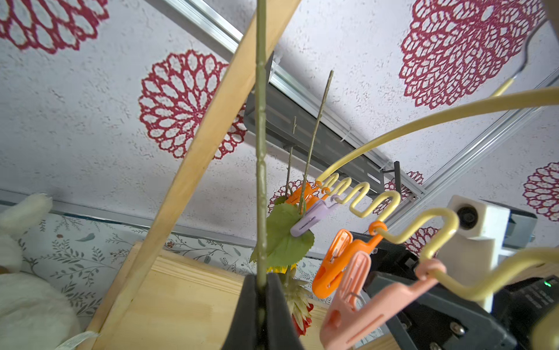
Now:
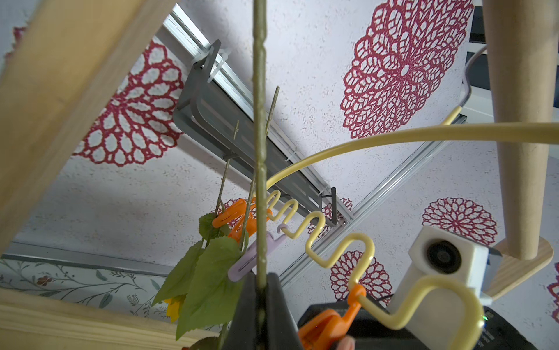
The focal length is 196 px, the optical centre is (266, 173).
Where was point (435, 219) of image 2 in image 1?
[543, 188]
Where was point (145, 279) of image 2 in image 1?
[230, 247]
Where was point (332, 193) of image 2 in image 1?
[395, 167]
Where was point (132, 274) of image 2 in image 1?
[220, 243]
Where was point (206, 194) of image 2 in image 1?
[269, 178]
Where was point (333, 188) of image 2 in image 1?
[396, 162]
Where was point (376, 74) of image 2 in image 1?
[443, 30]
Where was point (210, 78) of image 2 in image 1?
[267, 82]
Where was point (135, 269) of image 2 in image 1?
[222, 240]
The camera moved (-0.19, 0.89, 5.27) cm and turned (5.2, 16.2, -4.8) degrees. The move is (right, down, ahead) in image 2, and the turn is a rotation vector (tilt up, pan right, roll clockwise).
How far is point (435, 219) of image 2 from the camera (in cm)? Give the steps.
Same point in image 1: (543, 188)
Lens distortion: small
Without the rotation = (543, 188) rotated by (-5.2, -16.2, 4.8) degrees = (422, 215)
Parallax in x = 422 - 435 = -13 px
Pixels from centre = 422 - 266 = 156 px
Depth = (focal length * move right - pixels from centre * move ahead) / parallax = (196 * (-0.19) - 156 * 5.27) / (-13) = (-37.24 - 822.12) / (-13) = -859.36 / (-13) = 66.1 cm
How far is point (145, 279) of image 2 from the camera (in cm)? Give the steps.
Same point in image 1: (230, 247)
Lens distortion: small, but non-square pixels can throw off triangulation
Depth ~ 43.2 cm
